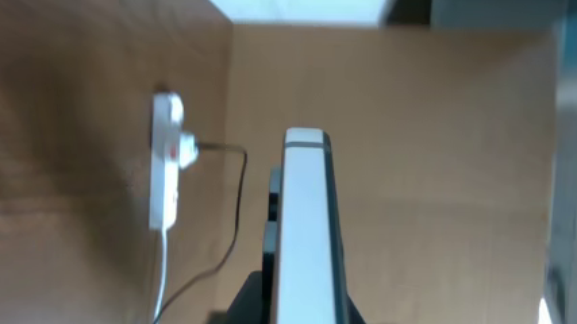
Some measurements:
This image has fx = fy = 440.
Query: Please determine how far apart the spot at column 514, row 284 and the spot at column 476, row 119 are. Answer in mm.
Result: 389 mm
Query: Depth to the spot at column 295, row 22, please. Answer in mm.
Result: 1041 mm
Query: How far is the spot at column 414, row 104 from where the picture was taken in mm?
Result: 1015 mm
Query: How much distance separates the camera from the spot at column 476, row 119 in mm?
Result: 995 mm
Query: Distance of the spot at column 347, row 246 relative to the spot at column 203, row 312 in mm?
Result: 366 mm
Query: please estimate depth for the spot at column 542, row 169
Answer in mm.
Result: 979 mm
